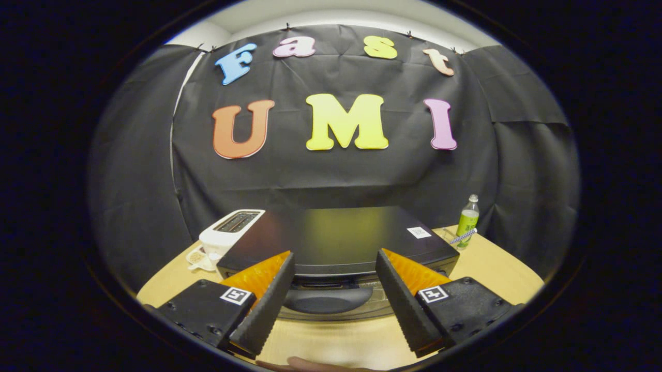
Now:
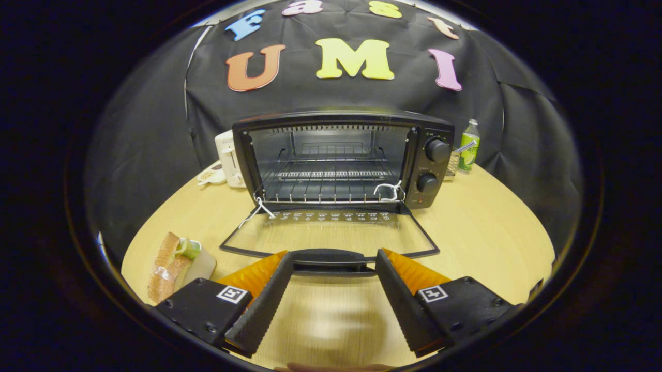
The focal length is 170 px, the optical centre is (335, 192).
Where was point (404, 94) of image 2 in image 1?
[398, 165]
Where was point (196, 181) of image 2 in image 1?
[186, 261]
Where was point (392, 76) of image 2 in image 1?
[386, 144]
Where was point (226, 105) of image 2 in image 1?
[213, 172]
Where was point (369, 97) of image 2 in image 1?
[362, 172]
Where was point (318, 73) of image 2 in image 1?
[309, 144]
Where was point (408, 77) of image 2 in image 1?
[403, 143]
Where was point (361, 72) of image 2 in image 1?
[353, 142]
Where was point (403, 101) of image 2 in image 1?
[397, 173]
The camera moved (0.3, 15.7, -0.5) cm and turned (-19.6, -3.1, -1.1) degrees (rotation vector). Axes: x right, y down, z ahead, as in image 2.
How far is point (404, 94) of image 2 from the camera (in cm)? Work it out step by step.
Same point in image 1: (398, 165)
Lens distortion: too large to triangulate
Depth by eye ≈ 60.1 cm
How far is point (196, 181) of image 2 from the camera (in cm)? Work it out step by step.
Same point in image 1: (186, 261)
Lens distortion: too large to triangulate
Depth by eye ≈ 44.8 cm
